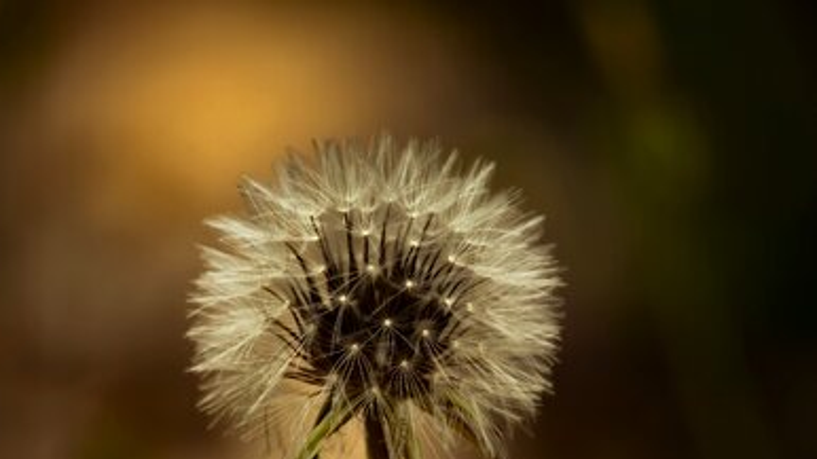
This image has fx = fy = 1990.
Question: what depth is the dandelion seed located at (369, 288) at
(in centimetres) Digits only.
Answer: 21.6

